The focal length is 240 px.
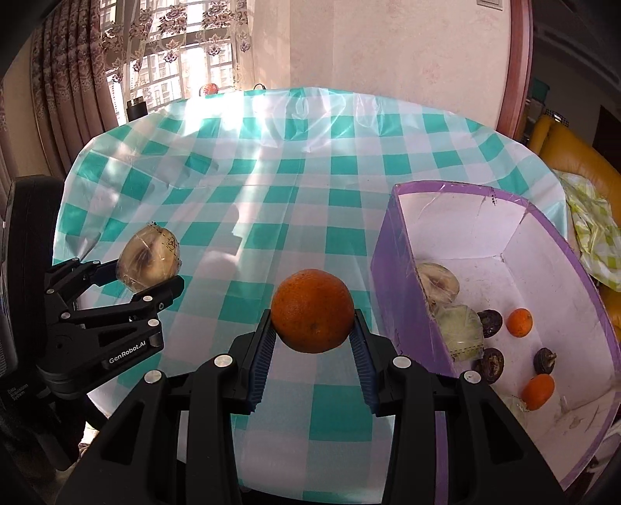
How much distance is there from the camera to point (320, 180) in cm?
45.2

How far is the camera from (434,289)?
0.235m

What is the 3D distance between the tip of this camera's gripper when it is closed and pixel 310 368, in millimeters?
108

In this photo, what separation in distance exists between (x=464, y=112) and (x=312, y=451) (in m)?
0.892

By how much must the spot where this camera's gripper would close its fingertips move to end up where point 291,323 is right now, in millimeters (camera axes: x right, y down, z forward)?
(-10, -9, -32)

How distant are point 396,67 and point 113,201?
0.969 m

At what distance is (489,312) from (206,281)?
0.349 m

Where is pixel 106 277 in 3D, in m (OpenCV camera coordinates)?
(-0.179, 0.017, 0.151)

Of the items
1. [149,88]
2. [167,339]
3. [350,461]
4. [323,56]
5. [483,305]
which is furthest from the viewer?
[149,88]

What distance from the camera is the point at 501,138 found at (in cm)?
31.5

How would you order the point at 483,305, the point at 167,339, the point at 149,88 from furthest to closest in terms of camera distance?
the point at 149,88 > the point at 483,305 > the point at 167,339

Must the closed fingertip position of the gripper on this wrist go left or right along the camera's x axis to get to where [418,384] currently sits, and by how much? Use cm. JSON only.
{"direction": "right", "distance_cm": 3.2}

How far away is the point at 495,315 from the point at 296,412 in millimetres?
241

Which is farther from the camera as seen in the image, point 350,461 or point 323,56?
point 323,56

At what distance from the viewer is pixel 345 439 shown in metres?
0.164

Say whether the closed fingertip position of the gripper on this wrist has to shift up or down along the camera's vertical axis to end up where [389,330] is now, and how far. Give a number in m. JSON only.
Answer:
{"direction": "down", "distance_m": 0.033}

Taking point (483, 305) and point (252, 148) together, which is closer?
point (483, 305)

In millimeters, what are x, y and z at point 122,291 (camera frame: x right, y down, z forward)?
(-276, 48, 265)

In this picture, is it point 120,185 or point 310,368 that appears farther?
point 120,185

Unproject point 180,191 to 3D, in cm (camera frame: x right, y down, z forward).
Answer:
(-27.9, -14.2, 44.1)

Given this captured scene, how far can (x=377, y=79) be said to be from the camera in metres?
0.735

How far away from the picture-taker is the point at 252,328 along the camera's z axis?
0.240 m

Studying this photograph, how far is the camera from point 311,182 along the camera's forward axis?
445 mm

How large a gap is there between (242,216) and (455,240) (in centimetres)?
32.5

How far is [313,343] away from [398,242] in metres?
0.122

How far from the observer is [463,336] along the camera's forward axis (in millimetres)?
186

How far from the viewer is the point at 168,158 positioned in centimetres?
41.3
